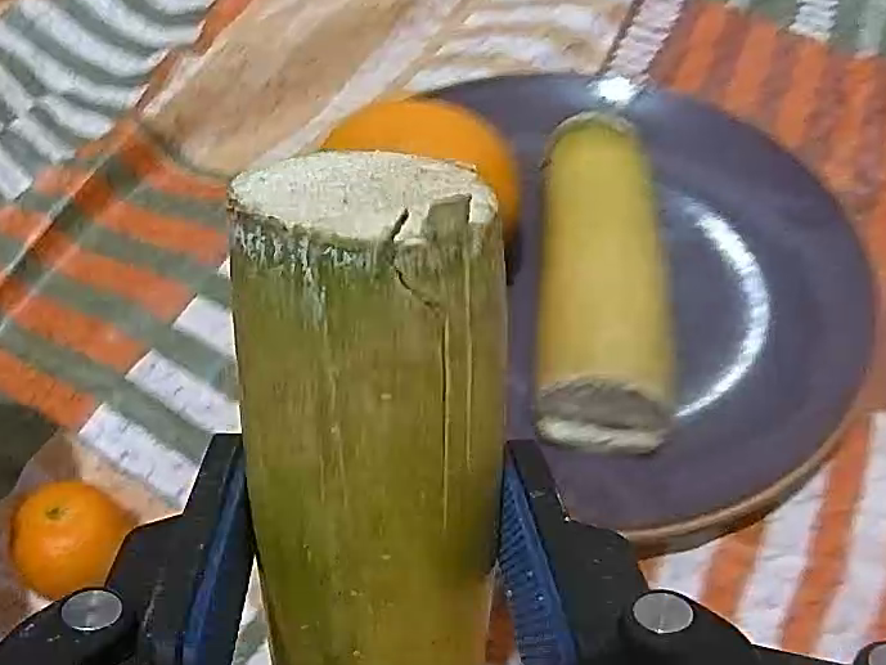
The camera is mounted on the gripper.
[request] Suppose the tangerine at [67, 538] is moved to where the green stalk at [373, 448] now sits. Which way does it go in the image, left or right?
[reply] right
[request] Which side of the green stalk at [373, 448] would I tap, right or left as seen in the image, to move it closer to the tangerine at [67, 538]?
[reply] right
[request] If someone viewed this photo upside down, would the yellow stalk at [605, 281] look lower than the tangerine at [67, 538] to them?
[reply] yes
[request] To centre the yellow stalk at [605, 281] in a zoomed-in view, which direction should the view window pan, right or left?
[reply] right
